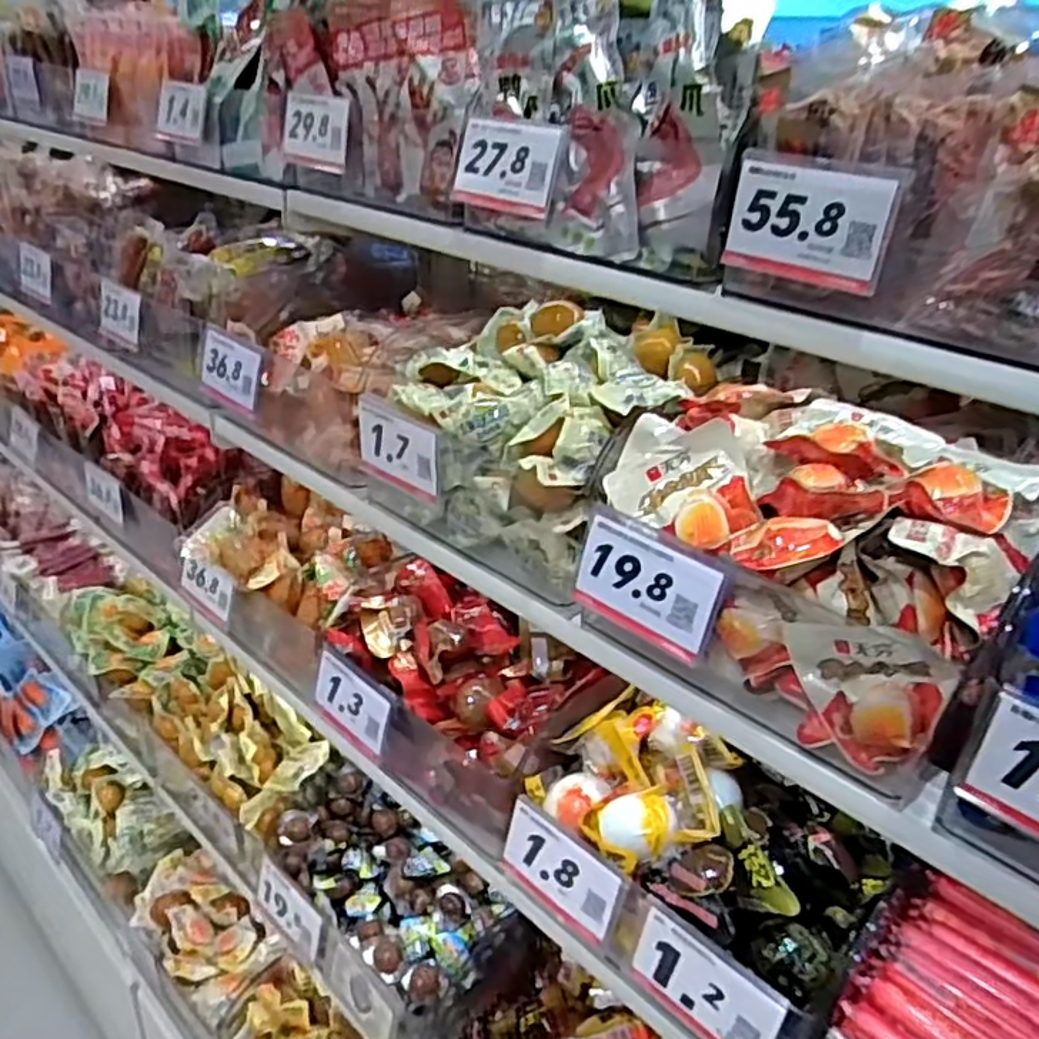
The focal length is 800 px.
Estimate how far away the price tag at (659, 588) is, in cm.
50.4
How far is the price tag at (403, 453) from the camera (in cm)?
65.0
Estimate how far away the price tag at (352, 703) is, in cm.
71.9
